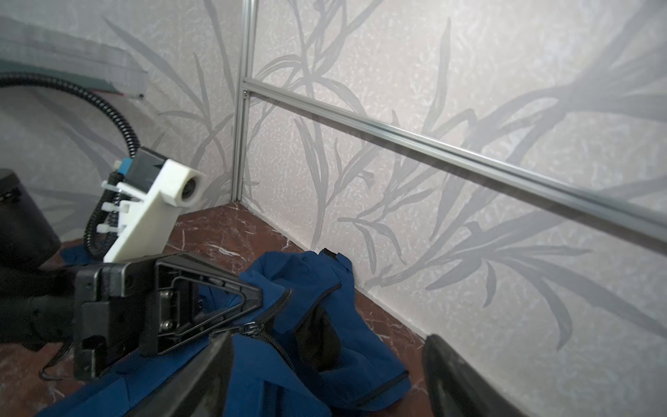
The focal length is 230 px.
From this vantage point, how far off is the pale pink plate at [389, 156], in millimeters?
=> Not in the image.
